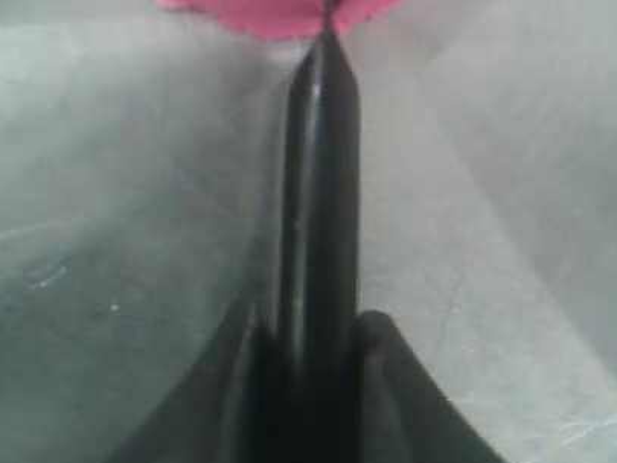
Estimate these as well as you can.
please estimate depth for the black knife near (323, 183)
Answer: Approximately 11.0 centimeters.
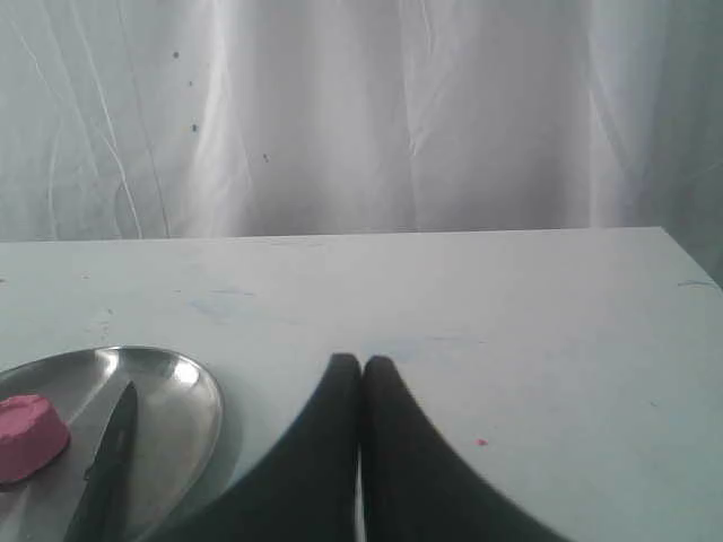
please estimate depth for the plate near (186, 412)
Answer: Approximately 42.5 centimeters.
